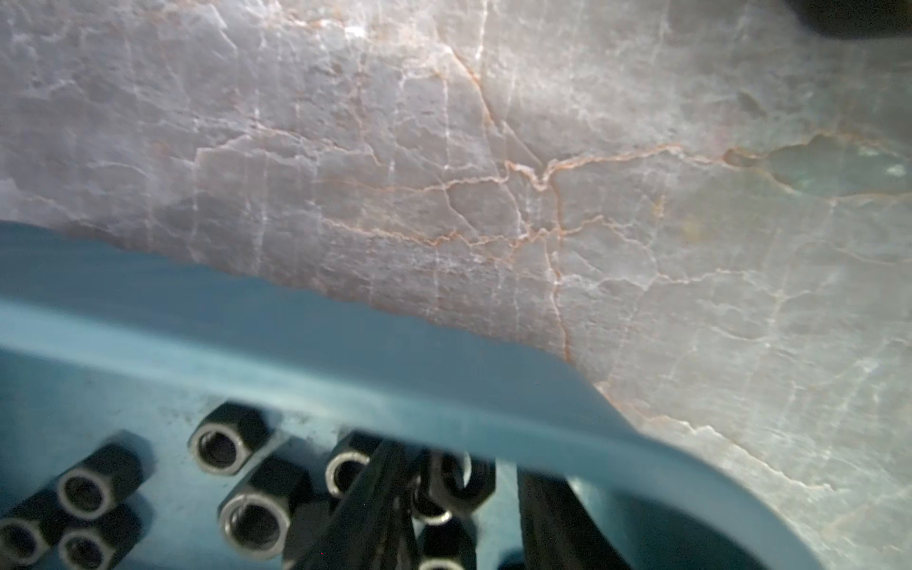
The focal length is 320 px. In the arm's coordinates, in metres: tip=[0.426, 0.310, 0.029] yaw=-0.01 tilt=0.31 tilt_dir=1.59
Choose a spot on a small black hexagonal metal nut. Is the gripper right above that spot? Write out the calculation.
Small black hexagonal metal nut: at (96, 545)
Going straight down, the gripper lands at: (459, 435)
Offset right in the picture ≈ -0.118 m
Offset up in the picture ≈ -0.032 m
Picture right, in the arm's axes = (cos(yaw), sin(yaw)) = (cos(-0.01), sin(-0.01)) = (1.000, -0.010)
Picture up, in the arm's axes = (-sin(yaw), cos(yaw)) = (0.010, 1.000)
Move = offset right × picture right + offset up × picture up = -0.118 × (1.000, -0.010) + (-0.032) × (0.010, 1.000) = (-0.118, -0.031) m
Target = tip + move = (0.426, 0.310) + (-0.118, -0.031) = (0.308, 0.279) m
Distance to move = √((-0.118)² + (-0.031)²) = 0.122 m
Lined up (within 0.02 m)? 0.122 ≥ 0.02, so no
